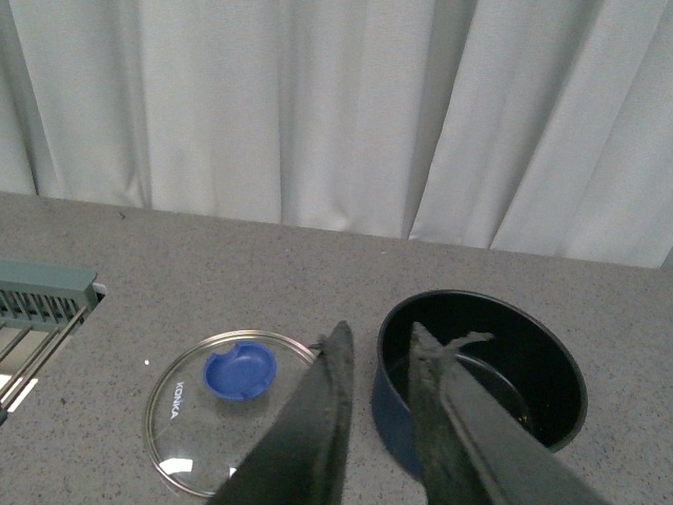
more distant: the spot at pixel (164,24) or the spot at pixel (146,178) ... spot at pixel (146,178)
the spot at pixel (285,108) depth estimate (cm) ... 55.7
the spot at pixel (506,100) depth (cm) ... 51.9
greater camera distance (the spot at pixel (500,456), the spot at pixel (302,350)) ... spot at pixel (302,350)
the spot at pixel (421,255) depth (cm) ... 61.7
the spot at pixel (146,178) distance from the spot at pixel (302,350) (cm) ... 38.4
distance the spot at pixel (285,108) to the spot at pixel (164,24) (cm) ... 17.0
